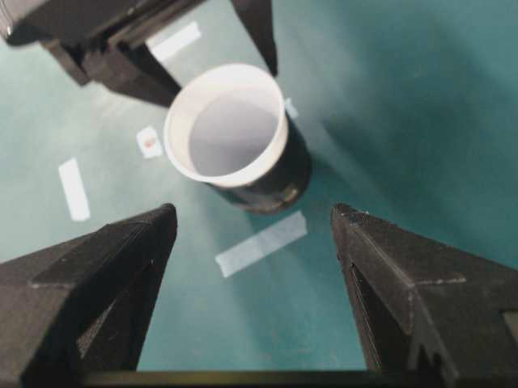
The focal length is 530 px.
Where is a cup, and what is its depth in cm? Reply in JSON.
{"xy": [231, 139], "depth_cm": 32.6}
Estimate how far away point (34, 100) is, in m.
0.509
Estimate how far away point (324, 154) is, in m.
0.374
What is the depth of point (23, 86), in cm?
52.2
